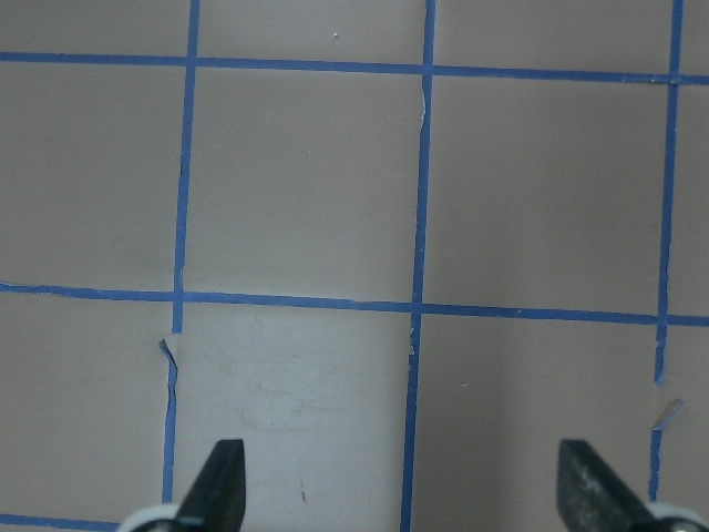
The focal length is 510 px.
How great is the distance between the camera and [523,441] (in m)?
0.509

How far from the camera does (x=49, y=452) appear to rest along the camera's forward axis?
0.523m

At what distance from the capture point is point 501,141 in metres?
0.513

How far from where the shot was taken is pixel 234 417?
518 millimetres

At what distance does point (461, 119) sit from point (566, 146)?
0.108 meters

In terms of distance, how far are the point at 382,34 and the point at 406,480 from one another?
17.62 inches

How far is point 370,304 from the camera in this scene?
51.5 centimetres

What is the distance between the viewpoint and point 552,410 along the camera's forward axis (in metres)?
0.509

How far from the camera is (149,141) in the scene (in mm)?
524

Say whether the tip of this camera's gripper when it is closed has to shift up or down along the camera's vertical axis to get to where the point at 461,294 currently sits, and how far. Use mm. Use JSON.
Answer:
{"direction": "up", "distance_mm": 31}

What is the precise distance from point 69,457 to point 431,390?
1.230 feet

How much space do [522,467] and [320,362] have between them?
0.225 meters

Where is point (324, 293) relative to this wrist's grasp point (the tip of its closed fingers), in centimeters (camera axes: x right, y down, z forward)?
(-4.6, -3.2, 35.7)

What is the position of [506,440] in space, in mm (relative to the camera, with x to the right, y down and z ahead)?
(148, 171, 510)

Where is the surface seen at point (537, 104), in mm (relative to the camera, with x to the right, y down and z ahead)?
(180, -163, 512)

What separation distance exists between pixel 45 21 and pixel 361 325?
0.452 metres

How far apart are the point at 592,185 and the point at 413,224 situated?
0.592 ft

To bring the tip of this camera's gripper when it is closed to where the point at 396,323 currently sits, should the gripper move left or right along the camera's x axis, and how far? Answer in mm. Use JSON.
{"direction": "right", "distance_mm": 26}

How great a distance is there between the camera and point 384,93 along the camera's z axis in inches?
20.36

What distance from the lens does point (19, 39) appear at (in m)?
0.529

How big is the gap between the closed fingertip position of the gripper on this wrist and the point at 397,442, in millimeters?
373

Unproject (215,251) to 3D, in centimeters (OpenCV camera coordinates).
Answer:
(-14.4, -1.7, 52.1)
